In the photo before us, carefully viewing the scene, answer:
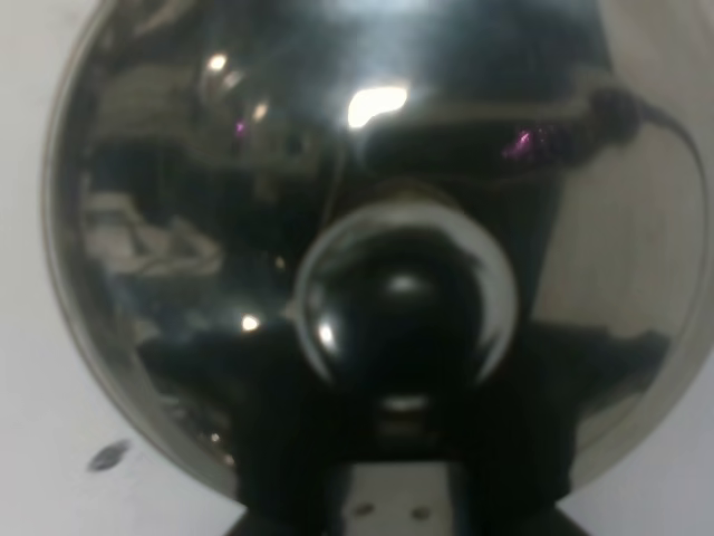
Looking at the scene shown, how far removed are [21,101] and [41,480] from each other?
0.13 meters

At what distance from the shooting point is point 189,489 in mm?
265

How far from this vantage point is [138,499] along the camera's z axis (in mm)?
257

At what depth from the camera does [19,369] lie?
0.737 feet

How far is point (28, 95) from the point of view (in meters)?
0.20

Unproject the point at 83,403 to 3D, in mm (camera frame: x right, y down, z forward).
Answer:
(-95, 46, 237)

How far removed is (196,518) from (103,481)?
0.04m

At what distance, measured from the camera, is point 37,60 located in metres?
0.20

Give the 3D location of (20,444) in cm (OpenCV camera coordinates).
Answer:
(-11.4, 5.9, 23.2)

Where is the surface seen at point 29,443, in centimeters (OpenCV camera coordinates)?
(-11.2, 5.9, 23.3)

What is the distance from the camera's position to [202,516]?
0.893 feet

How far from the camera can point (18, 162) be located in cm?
20.8

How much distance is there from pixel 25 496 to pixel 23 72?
0.14 meters

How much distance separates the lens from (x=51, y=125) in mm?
206

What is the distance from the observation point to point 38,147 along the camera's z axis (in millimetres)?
208
